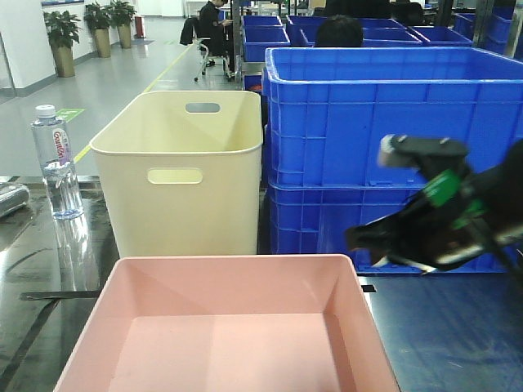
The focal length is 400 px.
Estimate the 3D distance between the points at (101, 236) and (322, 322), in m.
0.470
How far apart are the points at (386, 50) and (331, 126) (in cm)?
35.8
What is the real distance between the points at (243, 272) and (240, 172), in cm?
14.1
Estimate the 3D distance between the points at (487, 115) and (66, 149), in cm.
73.8
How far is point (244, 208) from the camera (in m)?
0.609
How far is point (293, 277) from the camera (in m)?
0.571
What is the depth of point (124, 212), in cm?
60.1
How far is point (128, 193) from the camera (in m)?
0.583
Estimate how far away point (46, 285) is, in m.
0.663
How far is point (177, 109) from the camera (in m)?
0.886
